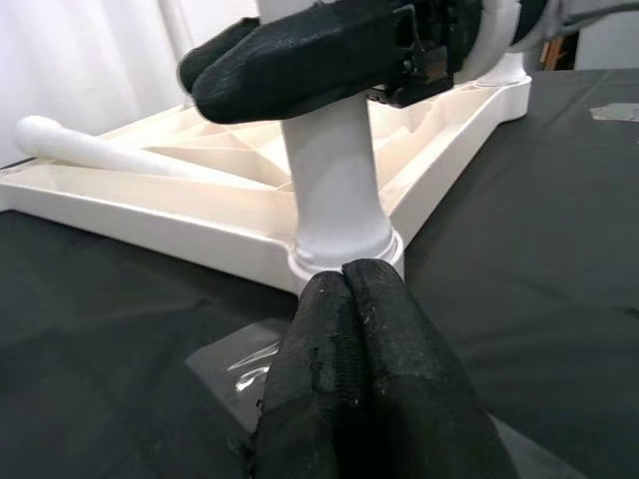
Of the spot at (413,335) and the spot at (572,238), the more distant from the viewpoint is the spot at (572,238).
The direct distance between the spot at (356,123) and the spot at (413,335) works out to 102 millimetres.
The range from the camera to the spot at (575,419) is 133 millimetres.
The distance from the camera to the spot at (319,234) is 176 millimetres.
